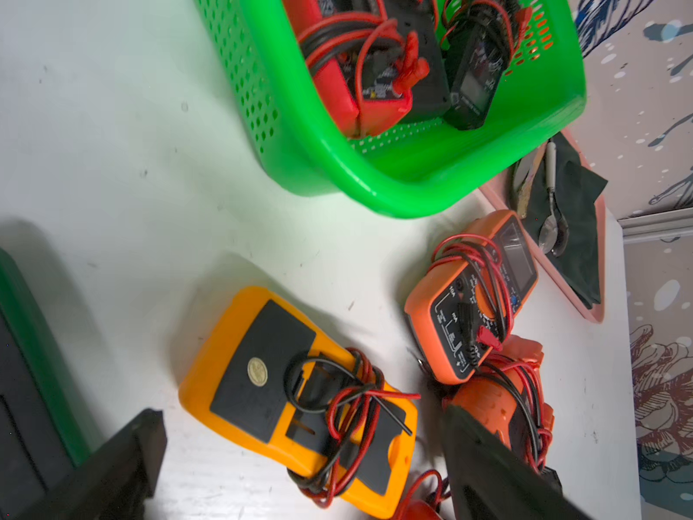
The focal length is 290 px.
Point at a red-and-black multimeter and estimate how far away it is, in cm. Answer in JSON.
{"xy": [463, 306], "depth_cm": 22.5}
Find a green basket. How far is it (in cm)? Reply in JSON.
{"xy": [376, 174], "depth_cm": 11.5}
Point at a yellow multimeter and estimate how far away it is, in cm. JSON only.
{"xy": [263, 338], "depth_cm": 14.6}
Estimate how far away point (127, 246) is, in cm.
15.2
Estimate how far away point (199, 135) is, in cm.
17.9
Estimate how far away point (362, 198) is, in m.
0.11
